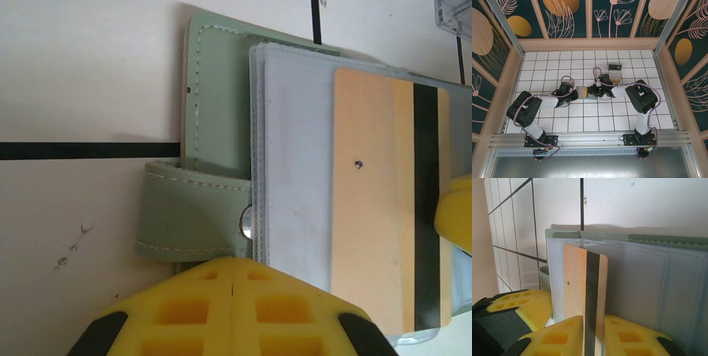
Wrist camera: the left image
**Question:** Required end-effector translation to the snap strap @ column 190, row 212? Measure in inches. Use signs: + is right and up and forward.
**Answer:** (-0.4, 0.8, 0.0)

